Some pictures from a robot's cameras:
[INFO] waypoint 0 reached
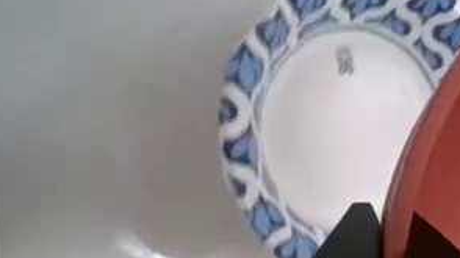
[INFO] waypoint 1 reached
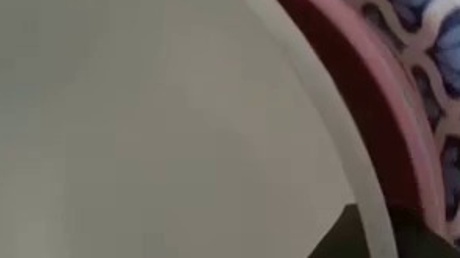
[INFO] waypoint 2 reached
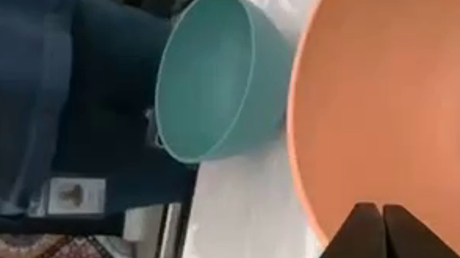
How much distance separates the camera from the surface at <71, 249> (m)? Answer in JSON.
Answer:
{"value_m": 2.085}
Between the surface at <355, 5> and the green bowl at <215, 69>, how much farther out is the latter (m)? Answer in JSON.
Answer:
{"value_m": 0.295}
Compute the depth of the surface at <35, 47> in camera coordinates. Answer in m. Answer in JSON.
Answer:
{"value_m": 0.788}
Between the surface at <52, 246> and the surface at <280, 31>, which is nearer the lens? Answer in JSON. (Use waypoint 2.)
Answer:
{"value": "surface at <280, 31>"}
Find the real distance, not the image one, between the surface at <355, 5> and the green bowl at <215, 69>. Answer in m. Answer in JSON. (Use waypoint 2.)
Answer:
{"value_m": 0.302}
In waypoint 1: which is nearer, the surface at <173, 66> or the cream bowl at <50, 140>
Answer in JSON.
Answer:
{"value": "surface at <173, 66>"}
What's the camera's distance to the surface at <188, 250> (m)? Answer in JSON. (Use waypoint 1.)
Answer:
{"value_m": 0.129}
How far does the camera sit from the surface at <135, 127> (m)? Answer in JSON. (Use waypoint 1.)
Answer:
{"value_m": 0.128}
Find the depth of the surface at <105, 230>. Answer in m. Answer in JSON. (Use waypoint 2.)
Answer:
{"value_m": 2.283}
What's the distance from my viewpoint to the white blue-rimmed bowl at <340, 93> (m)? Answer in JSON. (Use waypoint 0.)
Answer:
{"value_m": 0.302}
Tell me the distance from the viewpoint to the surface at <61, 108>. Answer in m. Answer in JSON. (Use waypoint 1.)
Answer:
{"value_m": 0.136}
